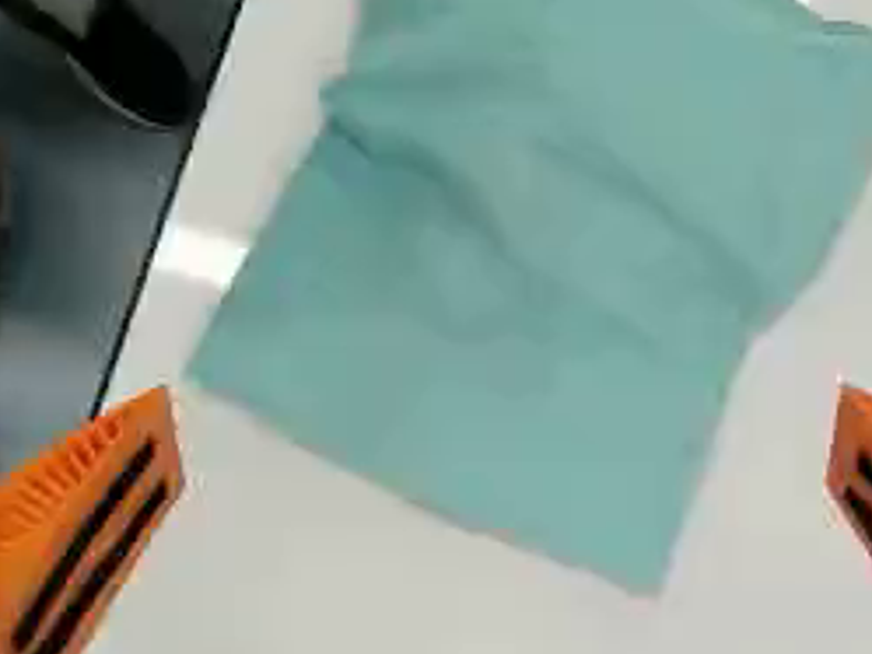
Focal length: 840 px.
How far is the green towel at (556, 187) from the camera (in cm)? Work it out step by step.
Physical span ≈ 16.9 cm
Edges: (338, 79), (786, 302)
Span in pixels = √((786 − 338)² + (302 − 79)²) = 500 px
Depth = focal length × physical span ÷ span in pixels = 840 × 16.9 ÷ 500 = 28.4 cm
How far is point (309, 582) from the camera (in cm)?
24.2
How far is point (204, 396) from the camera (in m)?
0.251
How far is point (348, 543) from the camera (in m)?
0.248
